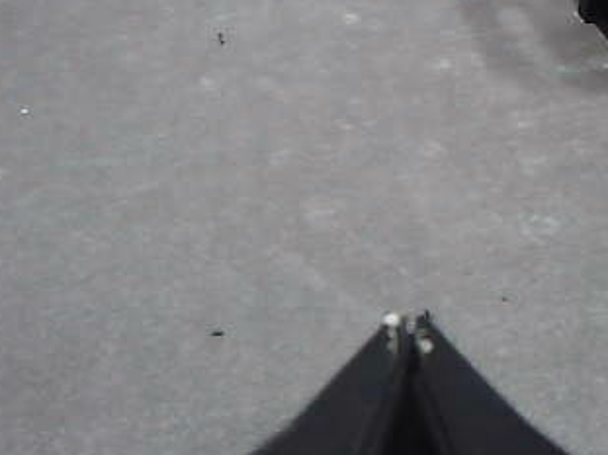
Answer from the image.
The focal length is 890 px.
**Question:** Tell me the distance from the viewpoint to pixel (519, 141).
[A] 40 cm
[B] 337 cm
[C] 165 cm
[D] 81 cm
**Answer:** A

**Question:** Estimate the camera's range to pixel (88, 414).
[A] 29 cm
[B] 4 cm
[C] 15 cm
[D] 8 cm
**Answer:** A

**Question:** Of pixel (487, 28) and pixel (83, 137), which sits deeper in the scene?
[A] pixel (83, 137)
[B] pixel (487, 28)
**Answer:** B

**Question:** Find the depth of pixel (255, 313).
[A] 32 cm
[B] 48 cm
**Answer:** A

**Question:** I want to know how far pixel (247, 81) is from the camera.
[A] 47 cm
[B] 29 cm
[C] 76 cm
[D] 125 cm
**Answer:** A

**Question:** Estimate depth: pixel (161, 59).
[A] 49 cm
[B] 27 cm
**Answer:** A

